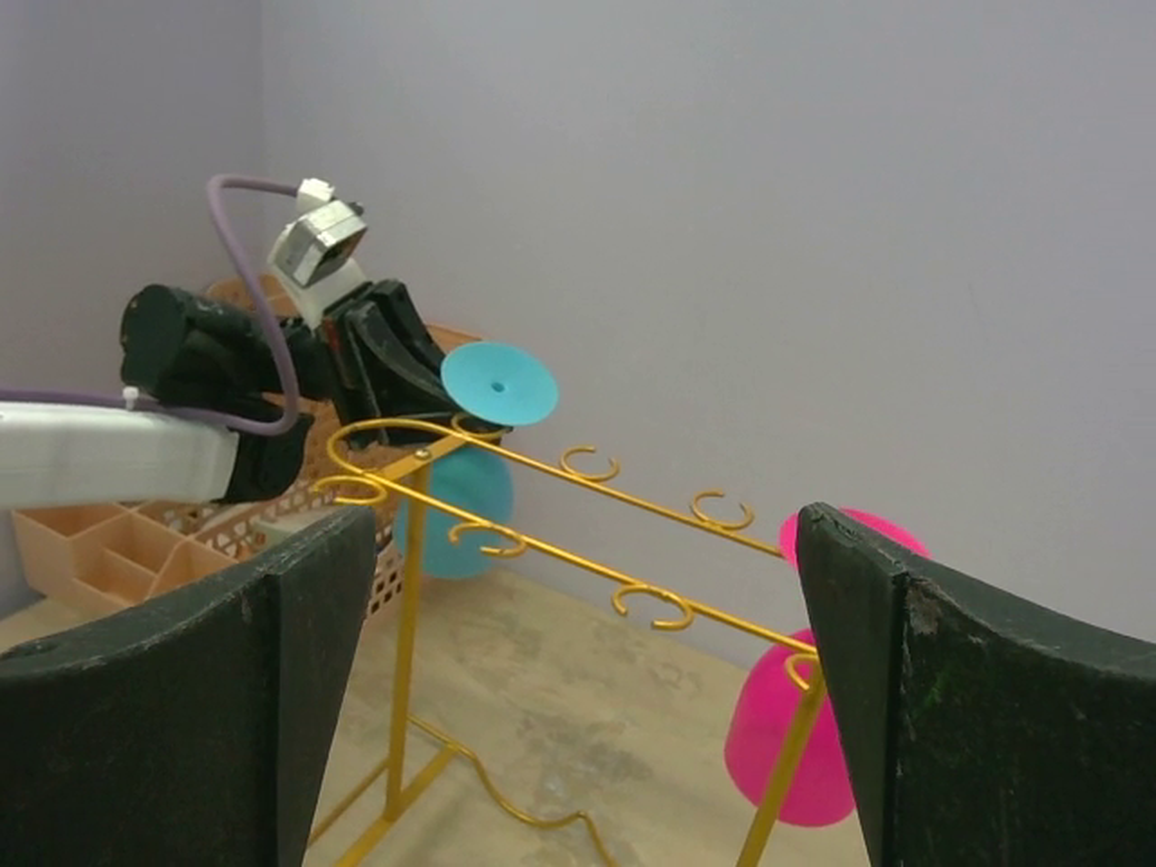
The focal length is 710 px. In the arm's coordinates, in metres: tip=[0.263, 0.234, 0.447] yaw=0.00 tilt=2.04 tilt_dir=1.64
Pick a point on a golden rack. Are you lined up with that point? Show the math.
Golden rack: pixel (387, 479)
Where the gripper would land if it went straight down: below the image
Error right in the image: about -0.088 m
Error up in the image: about 0.186 m
Image right, in the arm's axes = (cos(yaw), sin(yaw)) = (cos(0.00), sin(0.00)) = (1.000, 0.000)
Image up, in the arm's axes = (-sin(yaw), cos(yaw)) = (0.000, 1.000)
Move = error right * image right + error up * image up = -0.088 * (1.000, 0.000) + 0.186 * (0.000, 1.000) = (-0.088, 0.186) m
New position = tip + move = (0.263, 0.234) + (-0.088, 0.186) = (0.175, 0.420) m
Length of the move = sqrt((-0.088)^2 + 0.186^2) = 0.206 m
Lined up (within 0.02 m)? 0.206 >= 0.02, so no
